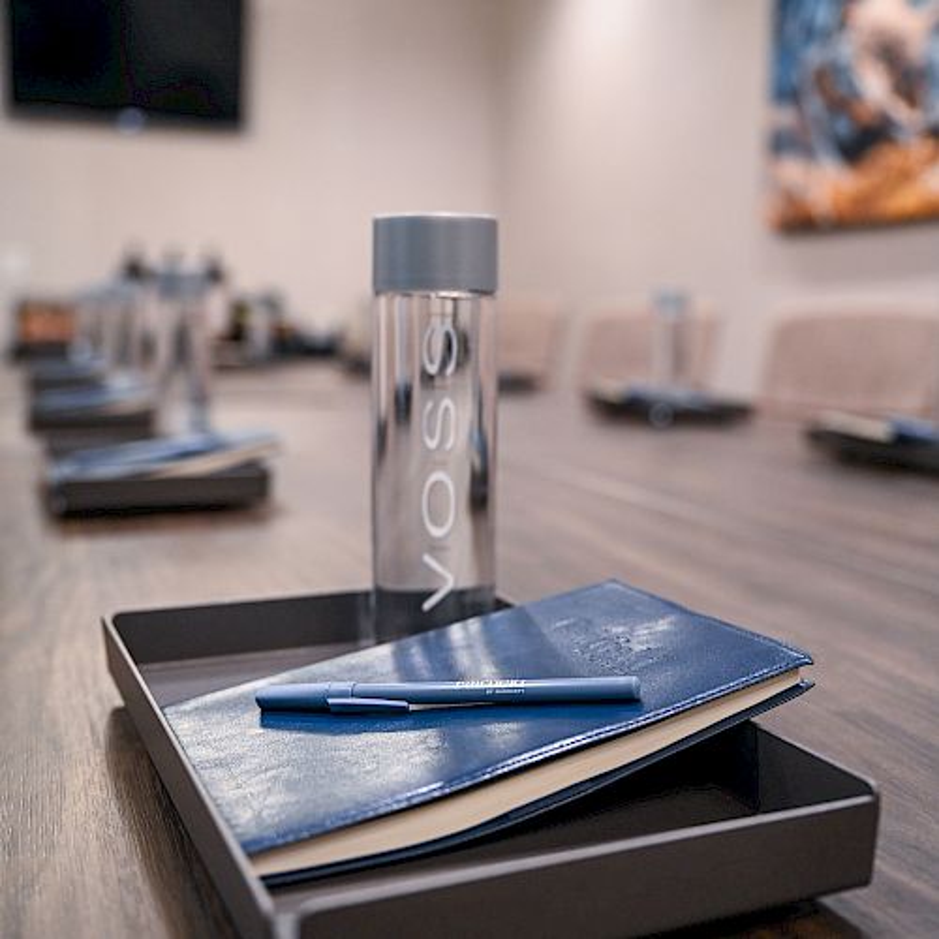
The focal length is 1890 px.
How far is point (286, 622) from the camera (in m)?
0.943
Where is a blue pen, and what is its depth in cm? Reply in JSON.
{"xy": [444, 695], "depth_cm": 73.6}
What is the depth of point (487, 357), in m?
0.910
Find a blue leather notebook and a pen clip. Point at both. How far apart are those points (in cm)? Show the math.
Blue leather notebook: at (476, 750), depth ≈ 69.5 cm
Pen clip: at (367, 707), depth ≈ 74.1 cm
Difference in the image plane ≈ 4.4 cm
Depth difference = 74.1 - 69.5 = 4.6 cm
Distance = √(difference in the image plane² + depth difference²) = √(4.4² + 4.6²) = 6.4 cm
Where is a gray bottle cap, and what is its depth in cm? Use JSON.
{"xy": [434, 254], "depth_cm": 87.5}
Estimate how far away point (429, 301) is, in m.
0.886
